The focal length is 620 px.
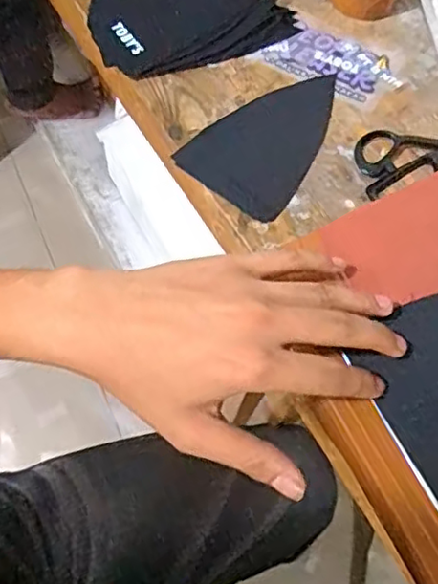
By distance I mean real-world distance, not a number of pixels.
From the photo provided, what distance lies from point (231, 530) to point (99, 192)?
0.887 meters

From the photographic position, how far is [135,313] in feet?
1.036

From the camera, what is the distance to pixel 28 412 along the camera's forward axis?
1.214 m

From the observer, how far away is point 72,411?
1.209 m

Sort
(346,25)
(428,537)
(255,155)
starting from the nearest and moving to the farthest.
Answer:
(428,537)
(255,155)
(346,25)

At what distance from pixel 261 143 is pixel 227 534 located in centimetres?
36.1

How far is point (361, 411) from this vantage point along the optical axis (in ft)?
1.183

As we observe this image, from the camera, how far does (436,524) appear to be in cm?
34.2

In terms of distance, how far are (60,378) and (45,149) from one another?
53.1cm

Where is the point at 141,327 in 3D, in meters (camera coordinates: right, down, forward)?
(-0.038, 0.016, 0.314)

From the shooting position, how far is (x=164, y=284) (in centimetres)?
32.6

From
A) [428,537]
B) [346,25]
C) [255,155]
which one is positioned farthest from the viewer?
[346,25]

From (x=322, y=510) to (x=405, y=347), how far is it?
352 mm

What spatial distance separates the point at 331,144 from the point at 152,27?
23.7cm

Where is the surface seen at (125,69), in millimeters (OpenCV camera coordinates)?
(-97, -231, 615)

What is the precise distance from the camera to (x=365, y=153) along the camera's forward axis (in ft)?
1.937

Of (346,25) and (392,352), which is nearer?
(392,352)

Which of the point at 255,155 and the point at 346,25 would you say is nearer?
the point at 255,155

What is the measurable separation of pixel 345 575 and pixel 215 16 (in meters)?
0.910

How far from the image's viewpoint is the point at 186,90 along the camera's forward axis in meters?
0.603

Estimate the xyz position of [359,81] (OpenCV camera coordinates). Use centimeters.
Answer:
(14.8, -22.2, 62.5)

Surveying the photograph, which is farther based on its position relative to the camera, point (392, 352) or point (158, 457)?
point (158, 457)

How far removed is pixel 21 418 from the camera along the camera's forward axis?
1.212m
